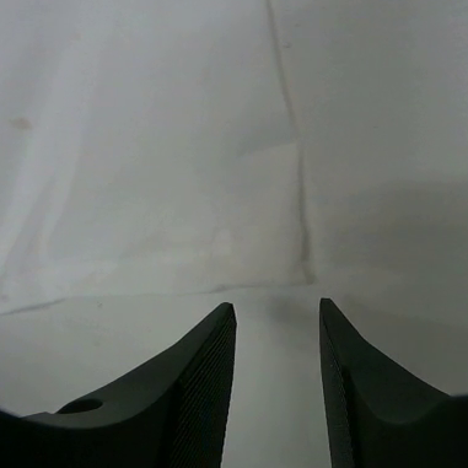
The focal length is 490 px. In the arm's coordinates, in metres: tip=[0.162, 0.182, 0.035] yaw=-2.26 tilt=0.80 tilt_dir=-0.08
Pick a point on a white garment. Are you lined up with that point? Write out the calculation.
White garment: at (97, 139)
Going straight down, the gripper lands at: (312, 289)
Error right in the image ≈ -0.099 m
Error up in the image ≈ 0.052 m
Image right, in the arm's axes = (cos(yaw), sin(yaw)) = (cos(-2.26), sin(-2.26)) = (-0.636, -0.772)
Image up, in the arm's axes = (-sin(yaw), cos(yaw)) = (0.772, -0.636)
Move = error right × image right + error up × image up = -0.099 × (-0.636, -0.772) + 0.052 × (0.772, -0.636) = (0.103, 0.043) m
Goal = tip + move = (0.162, 0.182) + (0.103, 0.043) = (0.265, 0.225) m
Distance to move = √(0.103² + 0.043²) = 0.112 m
Lined up (within 0.02 m)? 0.112 ≥ 0.02, so no
